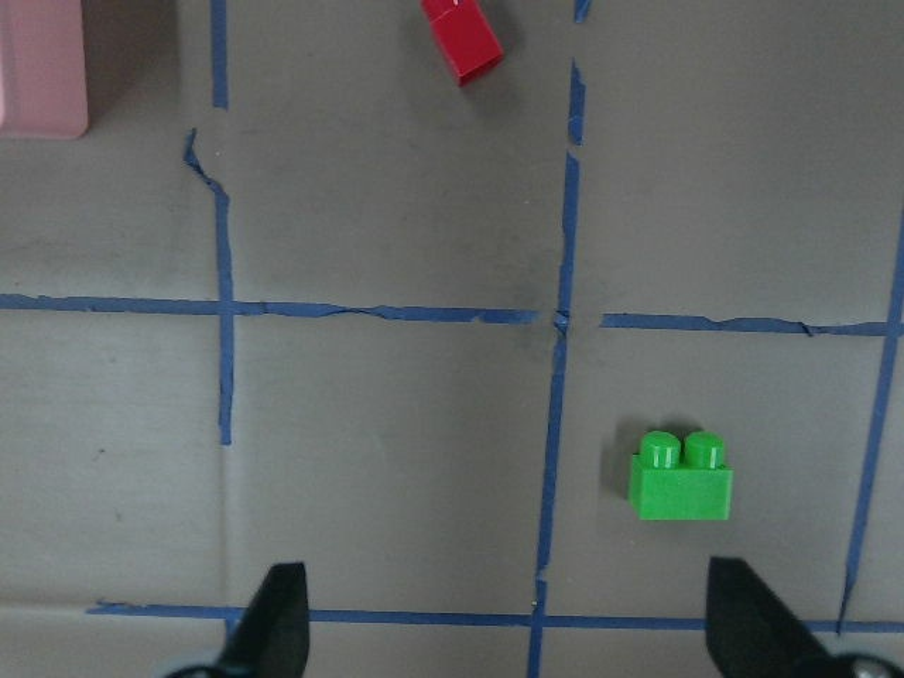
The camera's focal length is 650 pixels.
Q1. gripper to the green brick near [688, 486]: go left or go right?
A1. right

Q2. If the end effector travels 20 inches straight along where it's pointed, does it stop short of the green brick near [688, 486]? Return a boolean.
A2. false

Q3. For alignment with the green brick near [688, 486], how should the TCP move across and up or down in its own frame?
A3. right: 5.9 inches, then down: 2.9 inches

